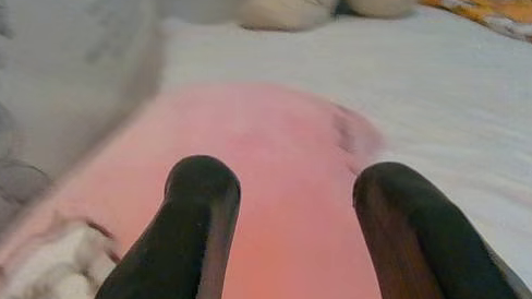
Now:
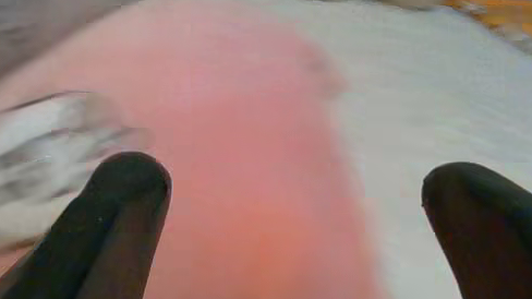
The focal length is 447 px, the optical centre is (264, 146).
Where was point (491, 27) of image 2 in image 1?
[474, 19]
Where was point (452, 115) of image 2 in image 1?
[434, 131]
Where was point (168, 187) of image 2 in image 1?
on the gripper
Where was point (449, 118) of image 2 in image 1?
[431, 136]
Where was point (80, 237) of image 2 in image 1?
on the gripper
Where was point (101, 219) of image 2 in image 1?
on the gripper
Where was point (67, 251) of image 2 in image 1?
on the gripper
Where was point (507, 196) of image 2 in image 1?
on the gripper
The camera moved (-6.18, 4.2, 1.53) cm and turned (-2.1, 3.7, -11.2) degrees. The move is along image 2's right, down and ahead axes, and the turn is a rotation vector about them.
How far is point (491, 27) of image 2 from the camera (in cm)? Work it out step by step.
Match in image 1: (474, 19)
Lens distortion: small
Without the rotation = (474, 19) rotated by (2.1, -3.7, 11.2) degrees = (463, 45)
Shift in x = 463 − 491 = -28 px
Pixels from centre = 463 − 264 = 199 px
Depth = (focal length × move right − pixels from centre × move ahead) / shift = (447 × (-6.18) − 199 × 1.53) / (-28) = (-2762.46 − 304.47) / (-28) = -3066.93 / (-28) = 109.5 cm
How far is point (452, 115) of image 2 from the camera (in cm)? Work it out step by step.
Match in image 1: (434, 131)
Lens distortion: small
Without the rotation = (434, 131) rotated by (2.1, -3.7, 11.2) degrees = (403, 145)
Shift in x = 403 − 452 = -49 px
Pixels from centre = 403 − 264 = 139 px
Depth = (focal length × move right − pixels from centre × move ahead) / shift = (447 × (-6.18) − 139 × 1.53) / (-49) = (-2762.46 − 212.67) / (-49) = -2975.13 / (-49) = 60.7 cm
